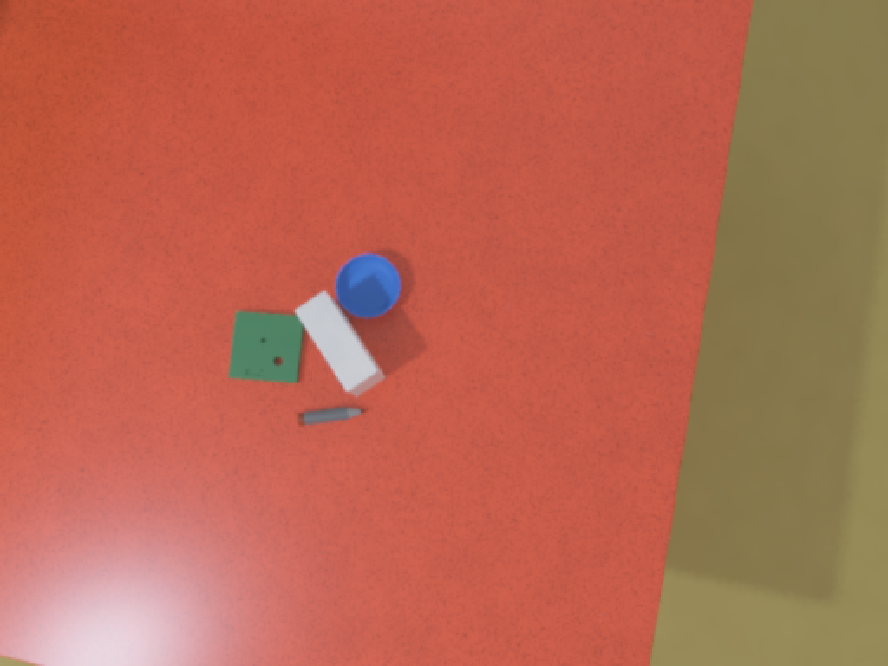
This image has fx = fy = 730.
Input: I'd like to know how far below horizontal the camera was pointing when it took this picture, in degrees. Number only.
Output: 80
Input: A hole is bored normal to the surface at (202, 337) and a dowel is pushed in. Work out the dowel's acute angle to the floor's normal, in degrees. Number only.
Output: 0
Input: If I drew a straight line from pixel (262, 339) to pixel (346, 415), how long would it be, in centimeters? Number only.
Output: 16
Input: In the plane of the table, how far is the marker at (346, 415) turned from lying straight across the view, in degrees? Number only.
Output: 7
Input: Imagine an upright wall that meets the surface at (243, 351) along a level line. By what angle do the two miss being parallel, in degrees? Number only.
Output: 90
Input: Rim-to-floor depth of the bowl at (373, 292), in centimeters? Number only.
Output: 2
